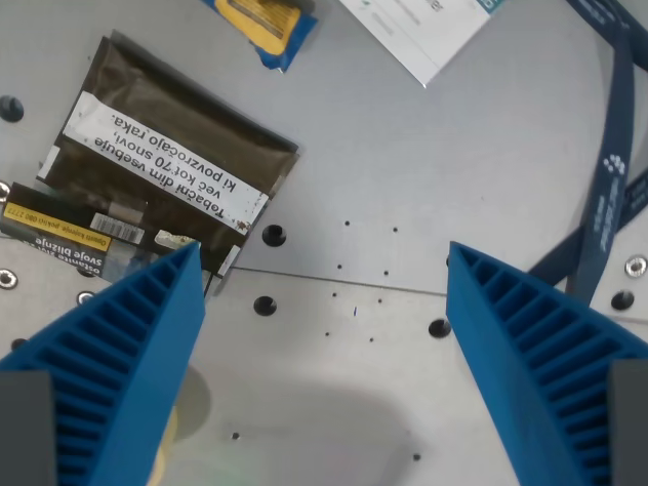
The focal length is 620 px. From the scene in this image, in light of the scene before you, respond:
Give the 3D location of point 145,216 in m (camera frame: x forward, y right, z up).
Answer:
(0.440, -0.126, 0.018)

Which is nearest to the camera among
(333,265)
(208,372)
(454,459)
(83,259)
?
(83,259)

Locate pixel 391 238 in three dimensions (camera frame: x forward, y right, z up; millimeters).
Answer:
(463, 50, 3)

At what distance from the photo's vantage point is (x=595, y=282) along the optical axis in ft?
1.530

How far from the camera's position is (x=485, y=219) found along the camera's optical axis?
1.496 feet

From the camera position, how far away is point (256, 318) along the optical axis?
49.1cm

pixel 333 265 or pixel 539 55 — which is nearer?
pixel 539 55

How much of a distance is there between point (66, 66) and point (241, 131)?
0.395ft

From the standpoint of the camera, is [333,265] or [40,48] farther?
[333,265]

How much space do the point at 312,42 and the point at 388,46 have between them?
0.049m

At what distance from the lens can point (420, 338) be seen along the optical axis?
0.499 metres

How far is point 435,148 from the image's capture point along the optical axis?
43.4cm

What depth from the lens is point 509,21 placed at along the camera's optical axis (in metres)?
0.400

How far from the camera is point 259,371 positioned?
51.2 centimetres

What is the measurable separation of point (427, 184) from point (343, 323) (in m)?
0.130

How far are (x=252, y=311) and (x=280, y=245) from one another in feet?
0.201

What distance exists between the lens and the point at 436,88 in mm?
418

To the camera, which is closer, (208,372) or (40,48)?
(40,48)

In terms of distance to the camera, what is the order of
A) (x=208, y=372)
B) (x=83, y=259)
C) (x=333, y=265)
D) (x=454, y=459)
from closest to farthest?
(x=83, y=259) → (x=333, y=265) → (x=208, y=372) → (x=454, y=459)

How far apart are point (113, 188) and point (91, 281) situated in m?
0.085

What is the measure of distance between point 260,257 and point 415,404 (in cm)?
18.6

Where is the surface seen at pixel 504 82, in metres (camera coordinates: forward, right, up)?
(0.416, 0.121, 0.107)

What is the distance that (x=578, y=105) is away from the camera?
0.422 meters
